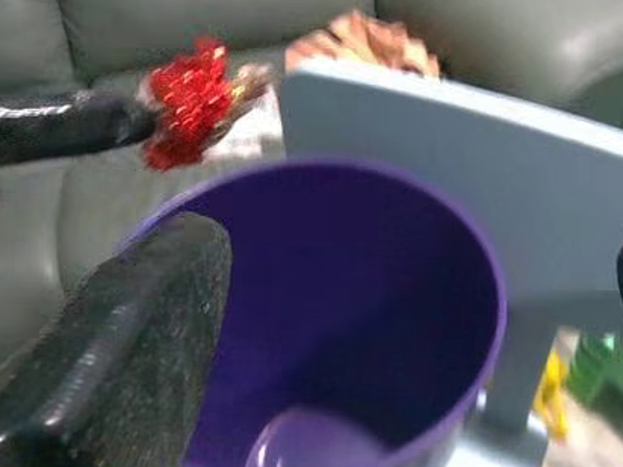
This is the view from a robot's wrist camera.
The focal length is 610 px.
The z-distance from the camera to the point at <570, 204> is 46.6 centimeters.
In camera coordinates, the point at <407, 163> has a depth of 53.1 centimeters.
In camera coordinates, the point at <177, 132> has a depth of 31.1 centimeters.
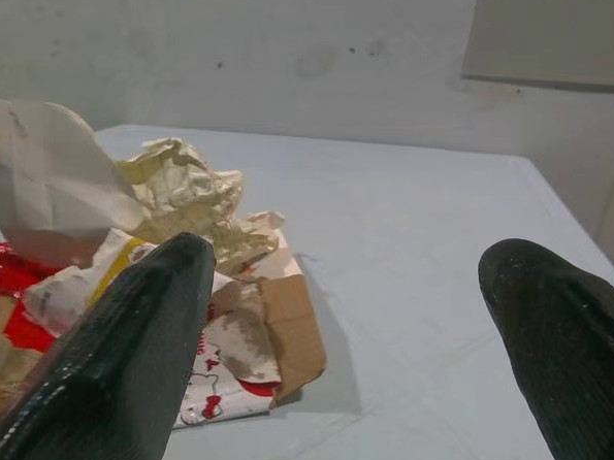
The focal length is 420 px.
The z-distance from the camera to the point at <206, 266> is 9.7 centimeters.
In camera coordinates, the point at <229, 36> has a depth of 81.5 centimeters.
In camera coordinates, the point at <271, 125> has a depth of 85.0 centimeters.
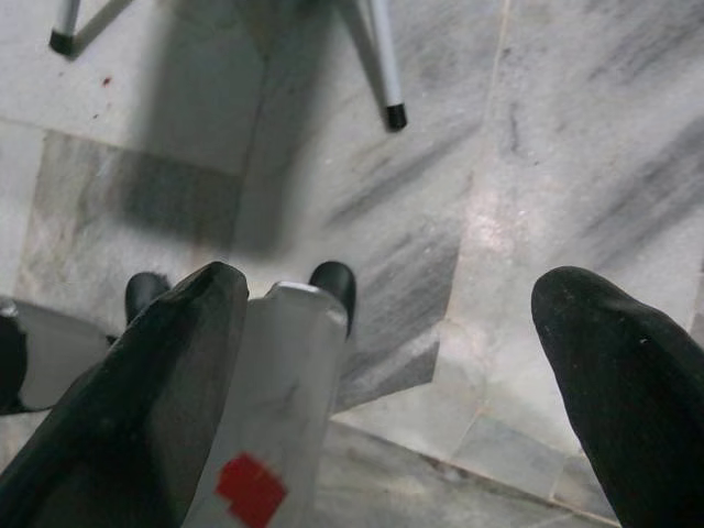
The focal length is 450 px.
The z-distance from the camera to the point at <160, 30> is 64.0 centimeters.
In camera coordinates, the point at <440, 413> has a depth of 63.6 centimeters.
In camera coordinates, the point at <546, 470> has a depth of 63.0 centimeters.
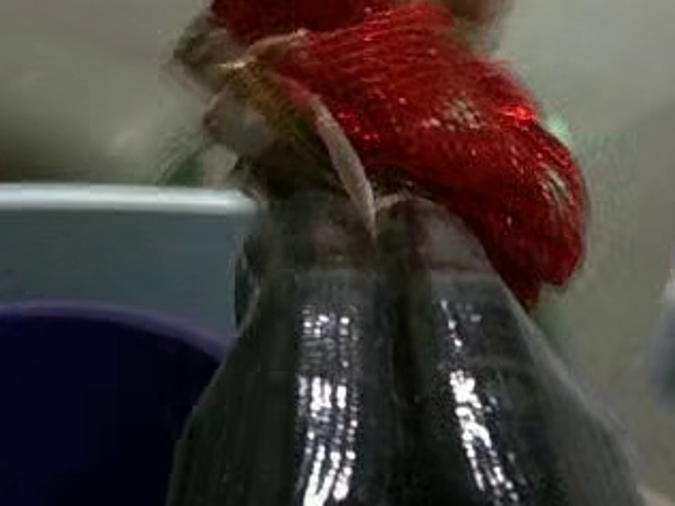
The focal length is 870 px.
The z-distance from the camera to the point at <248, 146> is 10.4 centimeters.
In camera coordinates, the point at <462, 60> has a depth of 10.9 centimeters.
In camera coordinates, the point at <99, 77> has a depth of 95.4 centimeters.
